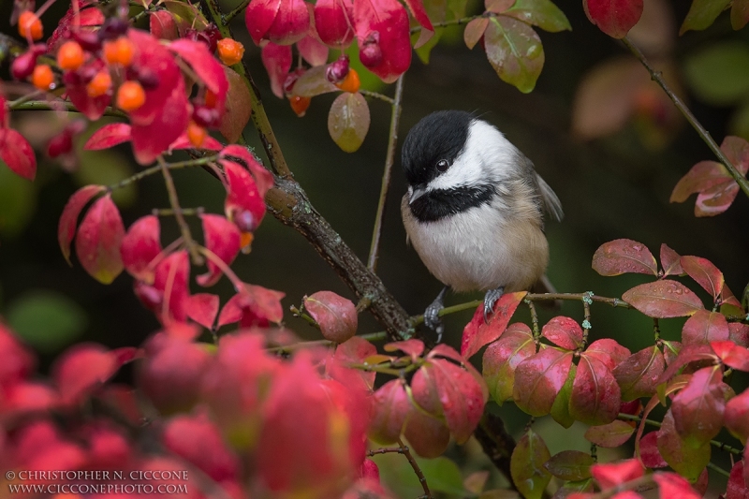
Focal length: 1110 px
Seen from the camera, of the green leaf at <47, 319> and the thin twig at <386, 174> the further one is the green leaf.
